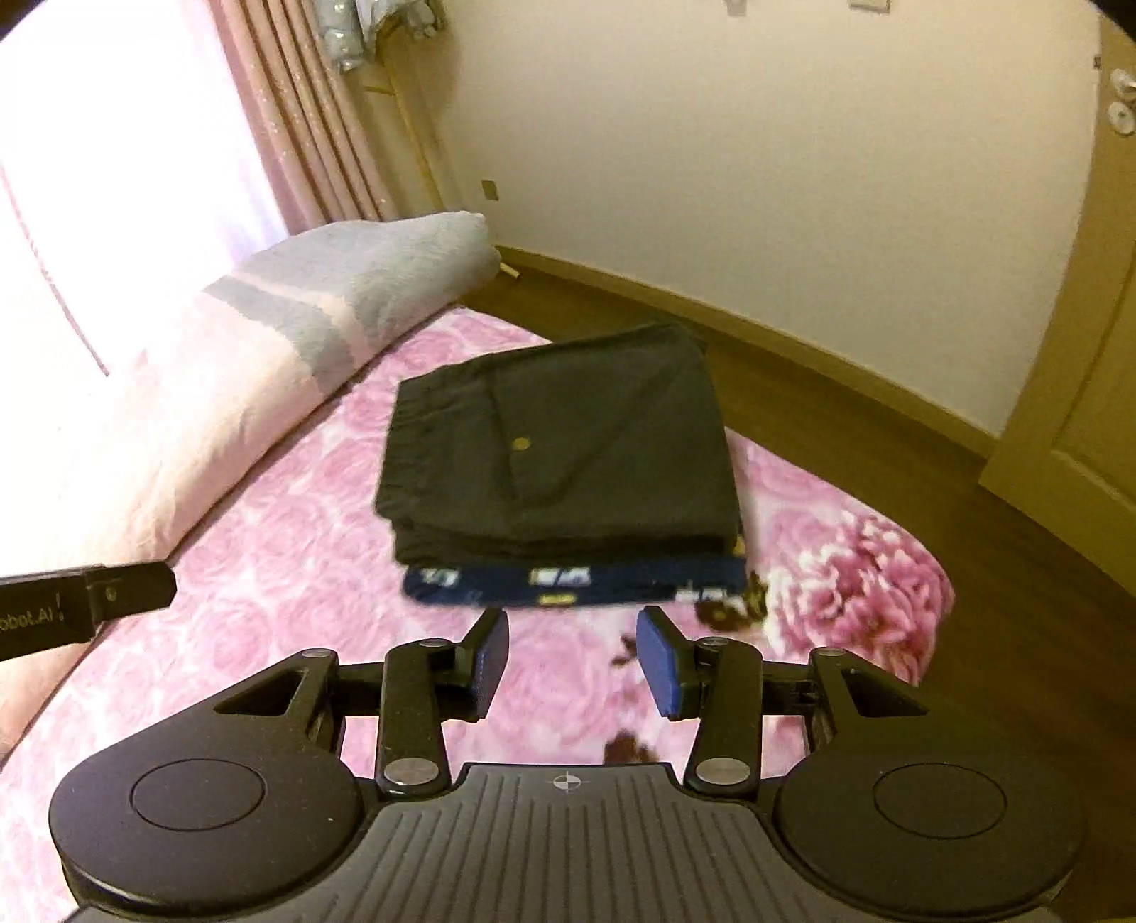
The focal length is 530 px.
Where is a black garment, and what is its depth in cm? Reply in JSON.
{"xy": [581, 450], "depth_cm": 40.7}
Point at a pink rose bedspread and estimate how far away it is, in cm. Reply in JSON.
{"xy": [290, 565], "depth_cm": 49.4}
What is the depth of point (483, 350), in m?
0.681
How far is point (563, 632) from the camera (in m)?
0.413
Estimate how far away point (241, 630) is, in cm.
44.4
